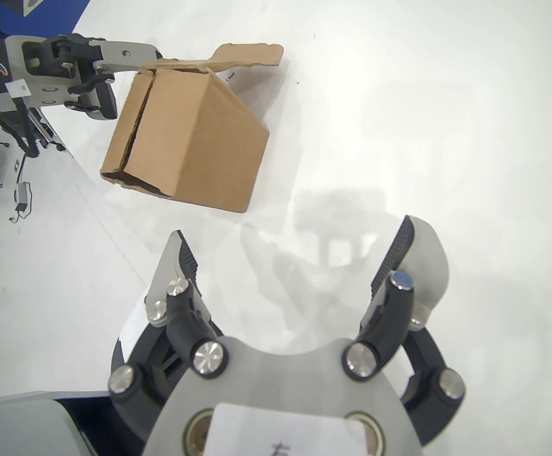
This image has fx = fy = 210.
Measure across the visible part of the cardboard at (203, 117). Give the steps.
Actual span ≈ 10.6 cm
Endpoints: (125, 102), (267, 130)
Span in pixels = √((267 − 125)² + (130 − 102)²) = 145 px
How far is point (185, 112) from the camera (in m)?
0.119
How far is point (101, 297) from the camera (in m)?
1.146
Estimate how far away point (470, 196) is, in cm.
13.5
